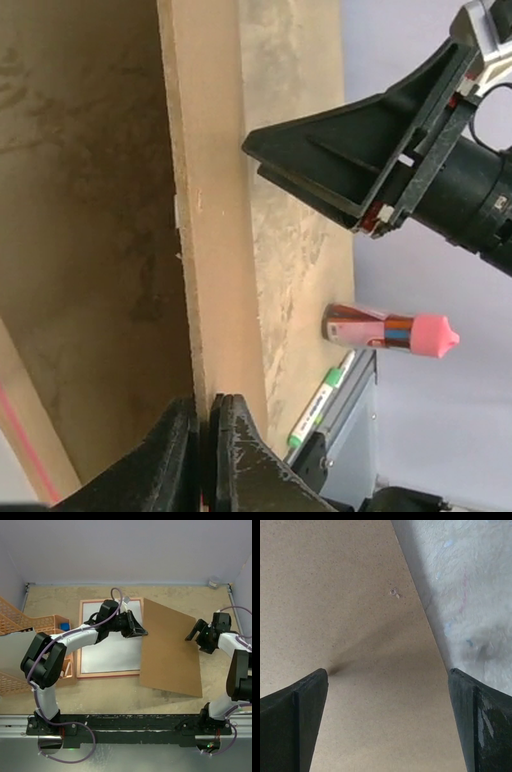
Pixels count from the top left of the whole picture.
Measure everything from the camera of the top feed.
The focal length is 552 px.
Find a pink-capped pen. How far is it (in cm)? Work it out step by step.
Position in the image: (393, 330)
Opposite edges: (322, 322), (458, 339)
Size in the image = √((458 − 322)² + (339 − 322)²) = 137 px
Physical size ≈ 13.6 cm
Distance = focal length × physical size ÷ size in the image = 552 × 13.6 ÷ 137 = 54.8 cm
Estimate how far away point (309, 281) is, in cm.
54.2
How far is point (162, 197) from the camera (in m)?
0.330
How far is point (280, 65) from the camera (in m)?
0.435
